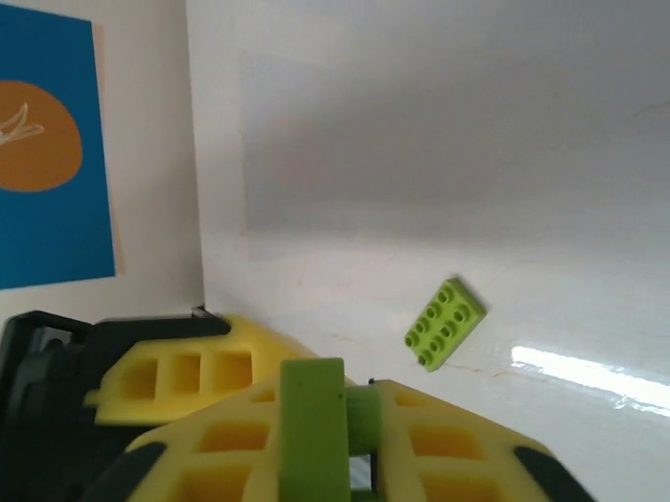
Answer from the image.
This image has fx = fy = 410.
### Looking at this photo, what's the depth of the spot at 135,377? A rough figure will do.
11cm

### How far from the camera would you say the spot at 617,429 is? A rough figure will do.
20cm

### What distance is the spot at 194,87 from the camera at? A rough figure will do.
66cm

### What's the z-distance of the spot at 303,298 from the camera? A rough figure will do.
43cm

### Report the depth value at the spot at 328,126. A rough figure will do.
37cm

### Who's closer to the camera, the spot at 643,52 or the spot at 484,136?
The spot at 643,52

